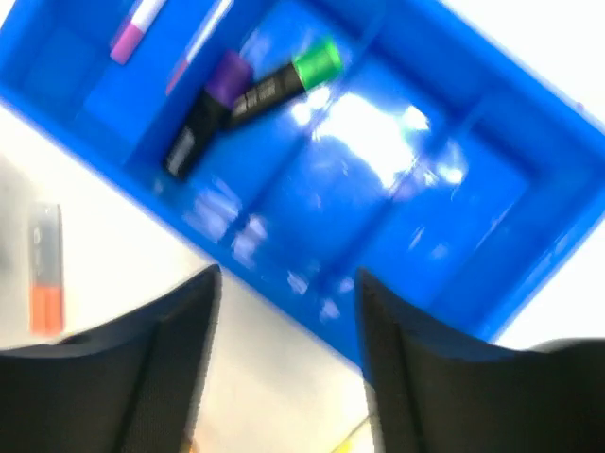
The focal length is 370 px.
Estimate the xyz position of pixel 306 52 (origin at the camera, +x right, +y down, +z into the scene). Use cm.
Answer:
(0.3, -13.2, 27.0)

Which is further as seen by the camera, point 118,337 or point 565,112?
point 565,112

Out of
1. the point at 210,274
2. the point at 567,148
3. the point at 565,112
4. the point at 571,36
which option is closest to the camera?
the point at 210,274

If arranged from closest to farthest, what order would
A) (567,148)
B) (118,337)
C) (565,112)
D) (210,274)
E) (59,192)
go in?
1. (118,337)
2. (210,274)
3. (565,112)
4. (567,148)
5. (59,192)

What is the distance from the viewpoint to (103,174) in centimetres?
22.4

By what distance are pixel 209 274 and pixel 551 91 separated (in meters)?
0.21

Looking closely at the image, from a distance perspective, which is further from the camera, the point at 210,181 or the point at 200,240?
the point at 210,181

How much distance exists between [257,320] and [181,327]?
0.758 feet

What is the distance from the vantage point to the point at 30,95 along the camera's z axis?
0.24m

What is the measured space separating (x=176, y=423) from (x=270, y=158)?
0.23 m

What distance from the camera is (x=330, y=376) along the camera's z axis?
12.64 inches

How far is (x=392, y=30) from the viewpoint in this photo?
240 mm

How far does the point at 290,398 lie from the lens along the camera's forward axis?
326 mm

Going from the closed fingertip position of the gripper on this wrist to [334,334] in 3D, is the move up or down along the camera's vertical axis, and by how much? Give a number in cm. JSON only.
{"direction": "down", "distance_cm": 4.8}

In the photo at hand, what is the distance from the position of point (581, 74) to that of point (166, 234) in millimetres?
349

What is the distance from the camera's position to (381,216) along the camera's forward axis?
295 mm

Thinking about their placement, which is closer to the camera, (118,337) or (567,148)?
(118,337)

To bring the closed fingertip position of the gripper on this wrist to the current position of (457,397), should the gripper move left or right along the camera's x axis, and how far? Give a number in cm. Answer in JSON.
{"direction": "right", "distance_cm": 2.7}

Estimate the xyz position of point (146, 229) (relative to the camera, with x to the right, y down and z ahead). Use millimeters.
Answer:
(-132, -2, 312)

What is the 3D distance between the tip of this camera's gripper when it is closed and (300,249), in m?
0.15

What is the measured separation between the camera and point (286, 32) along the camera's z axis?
0.919 ft

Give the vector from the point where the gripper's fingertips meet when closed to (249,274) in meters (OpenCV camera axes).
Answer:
(-0.027, 0.010, 0.081)

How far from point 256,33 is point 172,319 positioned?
25.7 centimetres

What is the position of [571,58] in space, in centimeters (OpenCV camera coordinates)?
(20.2, -13.1, 27.5)

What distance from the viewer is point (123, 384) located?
6.2 centimetres

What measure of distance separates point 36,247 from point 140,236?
0.10m

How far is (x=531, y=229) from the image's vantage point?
25.0 centimetres
